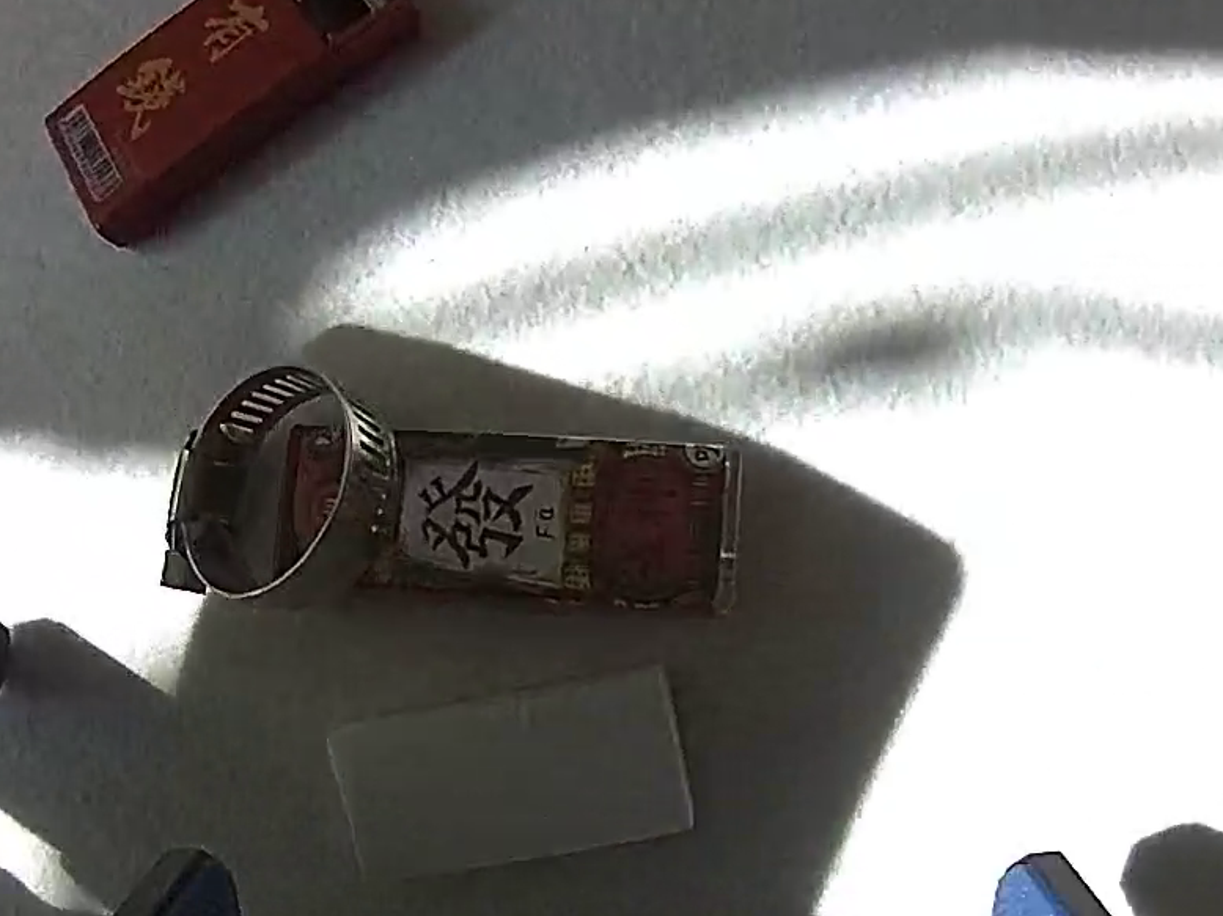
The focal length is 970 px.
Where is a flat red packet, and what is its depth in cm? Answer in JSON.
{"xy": [566, 527], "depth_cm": 13.5}
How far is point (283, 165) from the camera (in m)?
0.152
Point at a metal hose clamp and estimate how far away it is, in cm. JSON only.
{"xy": [283, 487], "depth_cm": 13.9}
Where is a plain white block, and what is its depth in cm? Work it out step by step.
Pixel: (519, 770)
Edges: (343, 810), (682, 747)
Apparent size = sqrt((682 - 343)^2 + (810 - 747)^2) = 345 px
Physical size: about 5.1 cm
Depth = focal length * physical size / apparent size = 970 * 5.1 / 345 = 14.3 cm
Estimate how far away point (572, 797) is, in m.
0.135
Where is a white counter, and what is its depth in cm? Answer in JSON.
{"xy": [1077, 299], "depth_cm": 14.4}
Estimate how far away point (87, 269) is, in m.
0.154
